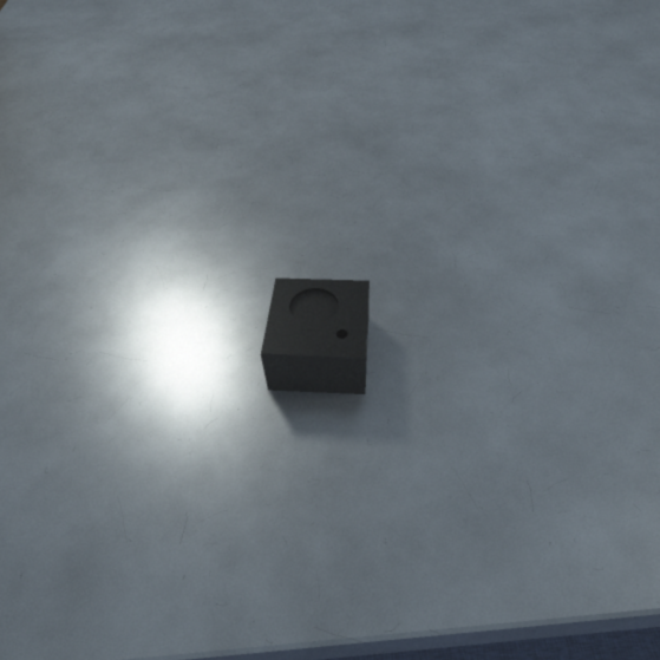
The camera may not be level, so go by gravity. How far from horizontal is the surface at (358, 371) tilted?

Roughly 90 deg

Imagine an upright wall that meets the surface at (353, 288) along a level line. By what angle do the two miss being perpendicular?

Roughly 0 deg

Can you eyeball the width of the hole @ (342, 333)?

Roughly 7 mm

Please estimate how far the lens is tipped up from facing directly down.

Roughly 41 deg

